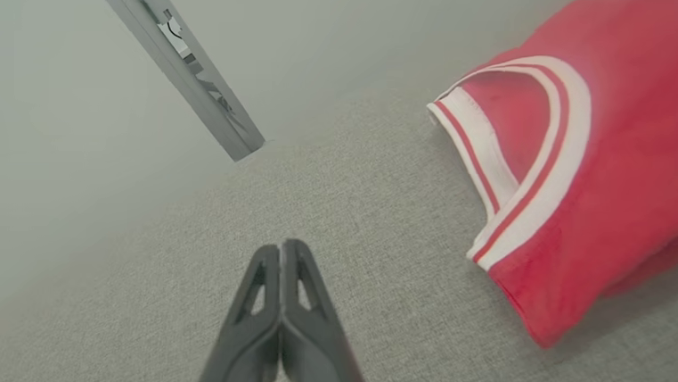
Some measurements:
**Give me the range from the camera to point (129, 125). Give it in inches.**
I'd say 27.6 inches.

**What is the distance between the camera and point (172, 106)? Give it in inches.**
Maybe 27.6 inches.

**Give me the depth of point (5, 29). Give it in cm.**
The depth is 58.9 centimetres.

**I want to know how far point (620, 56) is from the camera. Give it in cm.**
22.1 centimetres from the camera.

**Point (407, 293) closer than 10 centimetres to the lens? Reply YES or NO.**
NO.

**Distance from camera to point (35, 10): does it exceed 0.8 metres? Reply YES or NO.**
NO.

